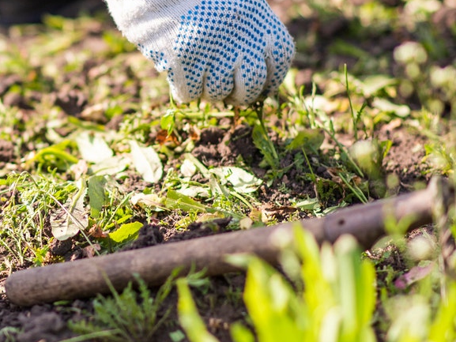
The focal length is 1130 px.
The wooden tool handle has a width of three centimetres.
